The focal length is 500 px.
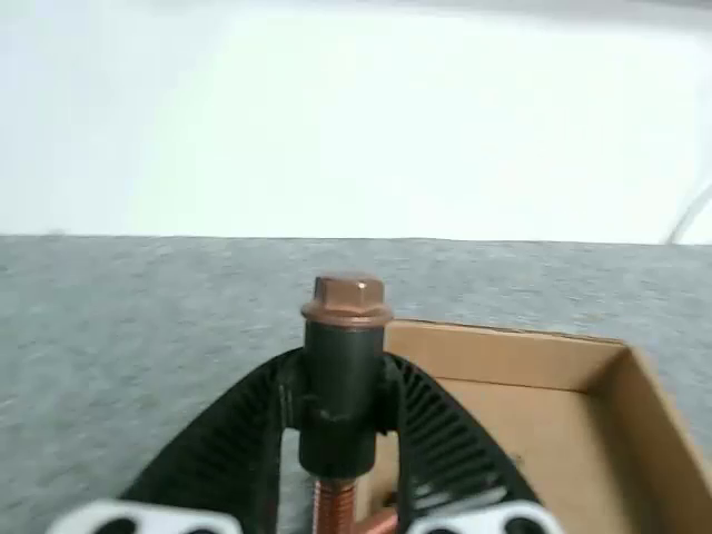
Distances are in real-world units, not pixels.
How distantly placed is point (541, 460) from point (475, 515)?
0.22 metres

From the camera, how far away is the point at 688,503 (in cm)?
22.1

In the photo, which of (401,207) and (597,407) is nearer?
(597,407)

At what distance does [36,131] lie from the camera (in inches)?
15.79

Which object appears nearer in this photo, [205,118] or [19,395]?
[19,395]

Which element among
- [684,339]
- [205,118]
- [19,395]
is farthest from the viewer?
[205,118]

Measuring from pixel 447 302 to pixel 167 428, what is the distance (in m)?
0.22

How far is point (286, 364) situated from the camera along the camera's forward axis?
116mm

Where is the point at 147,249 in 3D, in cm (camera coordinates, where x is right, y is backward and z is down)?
(-19.0, -43.1, -1.5)

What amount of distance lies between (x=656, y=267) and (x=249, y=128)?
399mm

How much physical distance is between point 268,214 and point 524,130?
0.25m

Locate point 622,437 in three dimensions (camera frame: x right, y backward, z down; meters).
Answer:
(0.141, -0.282, 0.095)

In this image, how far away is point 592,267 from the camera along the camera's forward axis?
0.47 metres

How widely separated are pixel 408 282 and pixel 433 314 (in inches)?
1.85

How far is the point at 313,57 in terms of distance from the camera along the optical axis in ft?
1.32

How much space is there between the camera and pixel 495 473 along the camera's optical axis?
0.09m

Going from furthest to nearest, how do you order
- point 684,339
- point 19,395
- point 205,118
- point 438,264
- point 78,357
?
point 438,264 → point 205,118 → point 684,339 → point 78,357 → point 19,395

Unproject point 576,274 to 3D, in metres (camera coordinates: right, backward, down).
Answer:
(0.188, -0.457, 0.006)

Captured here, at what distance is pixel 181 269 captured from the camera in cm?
40.7

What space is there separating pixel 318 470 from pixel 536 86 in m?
0.41

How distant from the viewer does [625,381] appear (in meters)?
0.29

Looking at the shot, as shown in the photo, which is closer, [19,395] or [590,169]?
[19,395]

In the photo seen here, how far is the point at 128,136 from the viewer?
0.41 m
